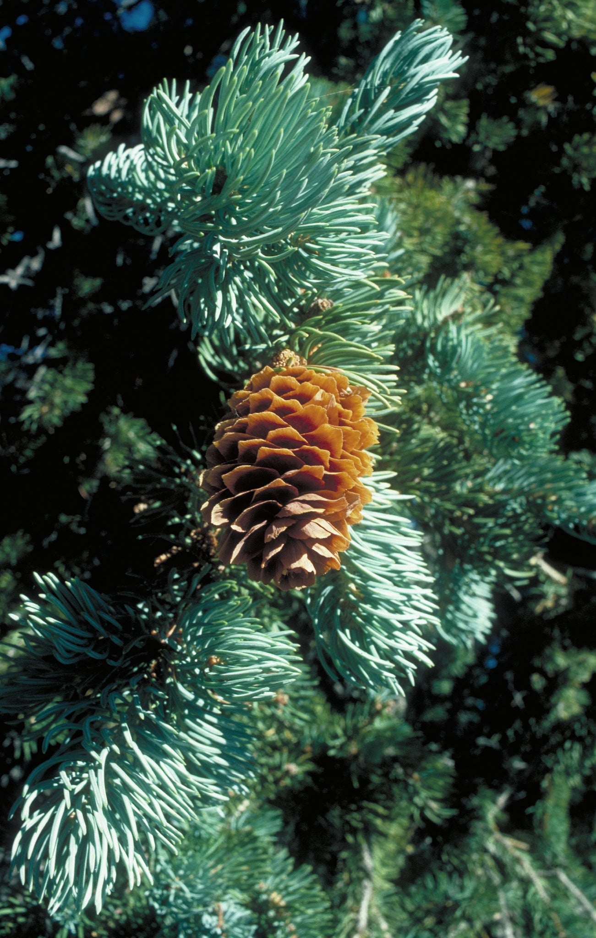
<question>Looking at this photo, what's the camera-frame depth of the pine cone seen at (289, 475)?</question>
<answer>19.1 cm.</answer>
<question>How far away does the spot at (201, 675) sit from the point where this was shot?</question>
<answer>20.9 cm.</answer>
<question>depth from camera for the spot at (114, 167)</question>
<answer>23.5 cm.</answer>
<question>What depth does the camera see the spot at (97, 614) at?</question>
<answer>21.3 cm.</answer>
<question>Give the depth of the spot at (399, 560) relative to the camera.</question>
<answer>23.2 cm.</answer>
